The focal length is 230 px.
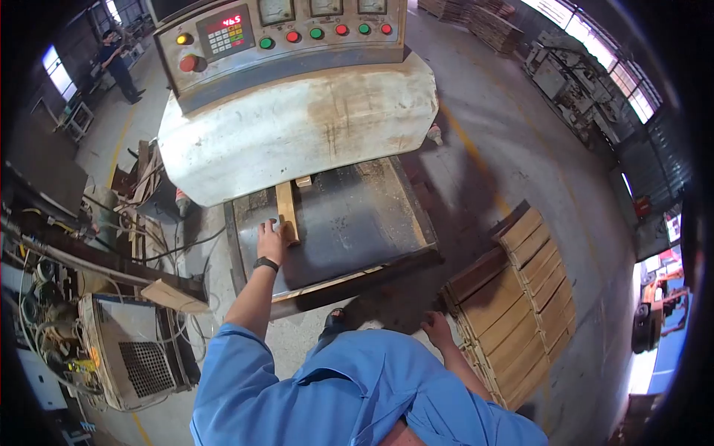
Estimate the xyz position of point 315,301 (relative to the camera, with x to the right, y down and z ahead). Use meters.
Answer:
(-0.107, 0.207, 0.687)

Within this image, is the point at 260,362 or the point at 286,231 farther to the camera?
the point at 286,231

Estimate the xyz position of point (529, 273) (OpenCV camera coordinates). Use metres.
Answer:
(1.225, 0.264, 1.197)

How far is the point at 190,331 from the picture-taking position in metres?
1.372

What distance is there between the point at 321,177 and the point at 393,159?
284mm

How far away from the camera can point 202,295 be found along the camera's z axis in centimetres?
142.2

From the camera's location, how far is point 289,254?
72.6 centimetres

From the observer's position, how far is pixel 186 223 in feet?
5.161

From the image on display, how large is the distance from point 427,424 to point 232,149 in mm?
612

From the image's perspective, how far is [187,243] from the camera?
154.8 cm

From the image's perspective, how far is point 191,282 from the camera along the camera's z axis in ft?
4.421

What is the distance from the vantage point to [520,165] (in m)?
2.014

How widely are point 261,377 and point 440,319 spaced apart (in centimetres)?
55.8

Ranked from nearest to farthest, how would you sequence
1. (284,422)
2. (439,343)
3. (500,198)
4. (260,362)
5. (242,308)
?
(284,422) → (260,362) → (242,308) → (439,343) → (500,198)

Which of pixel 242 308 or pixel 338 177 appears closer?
pixel 242 308

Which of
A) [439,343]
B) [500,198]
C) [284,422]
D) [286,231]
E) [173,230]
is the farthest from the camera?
[500,198]

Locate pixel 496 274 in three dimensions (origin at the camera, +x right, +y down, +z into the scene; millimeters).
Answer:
(957, 256, 1259)

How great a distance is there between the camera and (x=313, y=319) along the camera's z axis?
1.418m

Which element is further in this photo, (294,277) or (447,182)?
(447,182)

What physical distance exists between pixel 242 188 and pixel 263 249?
0.195 meters

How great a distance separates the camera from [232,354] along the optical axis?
28.2cm

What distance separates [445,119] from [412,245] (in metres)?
1.809

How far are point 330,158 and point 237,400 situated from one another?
59.9 centimetres
